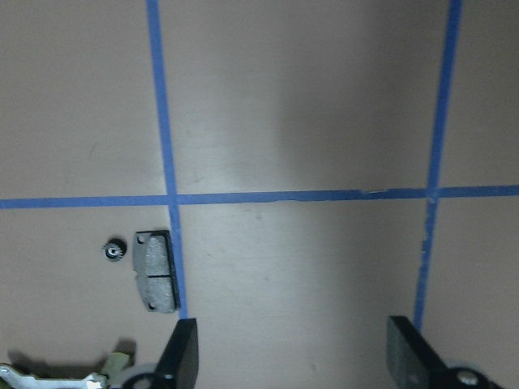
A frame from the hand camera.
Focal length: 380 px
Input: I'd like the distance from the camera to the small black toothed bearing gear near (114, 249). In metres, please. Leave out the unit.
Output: 0.367
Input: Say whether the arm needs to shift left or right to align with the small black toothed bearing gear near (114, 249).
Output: left
